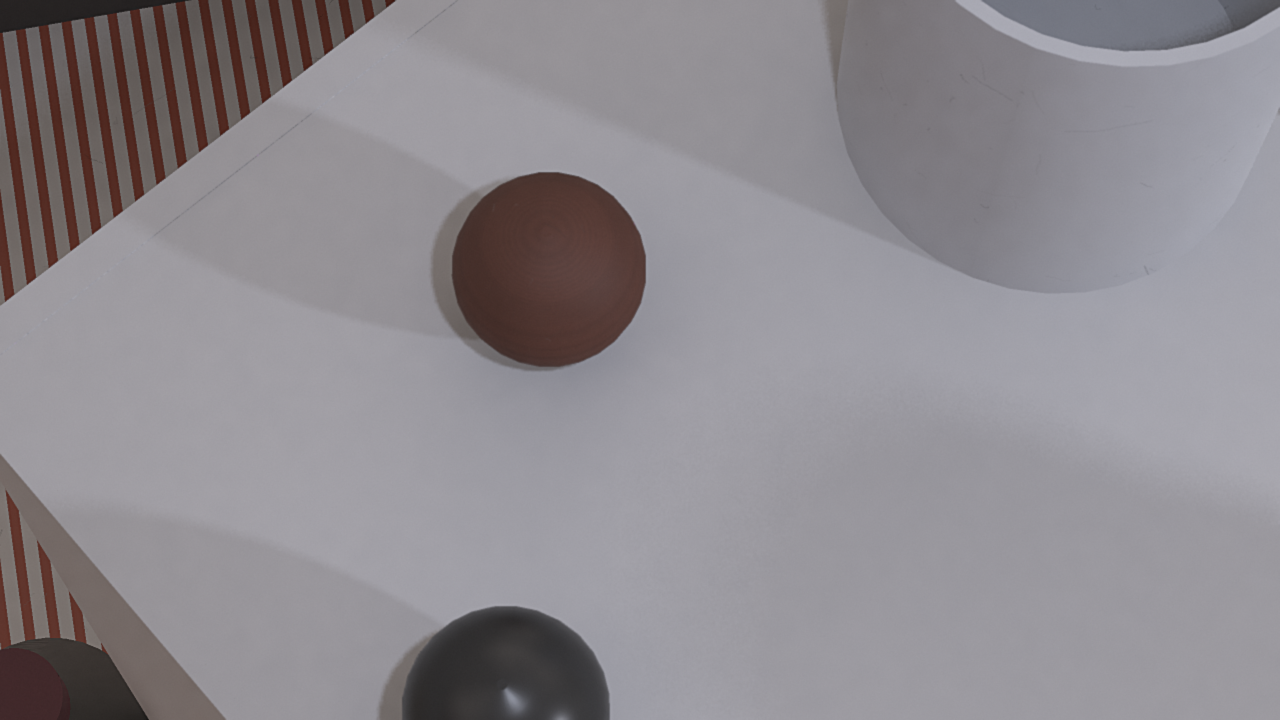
Along the viewing direction, how far away is pixel [305, 561]? [cm] Answer: ~63.8 centimeters.
Give the depth of the ball located at [549, 269] relative to the camera. [cm] Answer: ~61.9 centimeters.
What is the depth value of pixel [340, 303]? [cm] Answer: ~65.8 centimeters.
